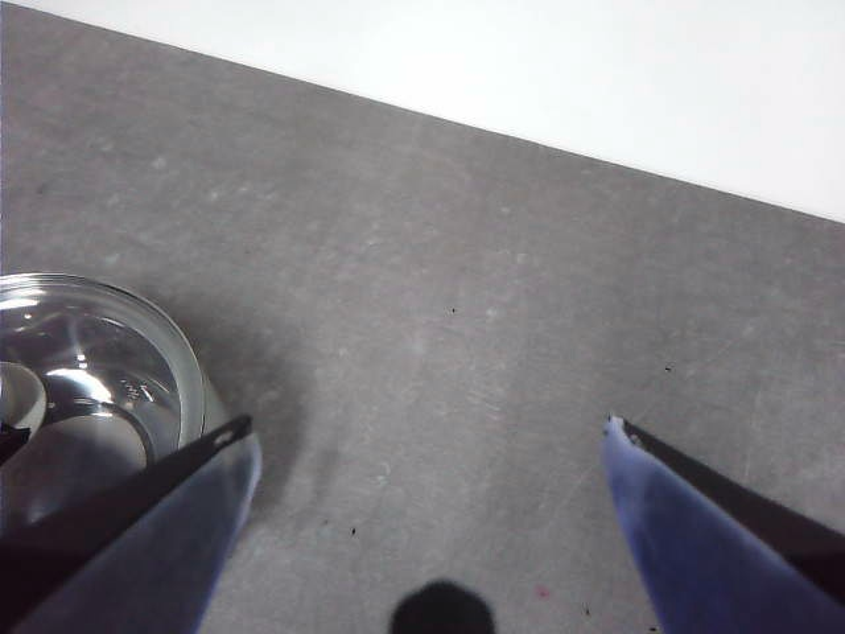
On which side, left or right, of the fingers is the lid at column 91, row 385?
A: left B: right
A
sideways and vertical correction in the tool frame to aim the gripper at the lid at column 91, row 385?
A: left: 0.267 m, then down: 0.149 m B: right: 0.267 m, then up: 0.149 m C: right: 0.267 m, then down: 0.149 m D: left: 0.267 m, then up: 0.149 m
A
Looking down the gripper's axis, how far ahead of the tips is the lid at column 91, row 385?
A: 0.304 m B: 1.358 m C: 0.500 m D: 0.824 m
A
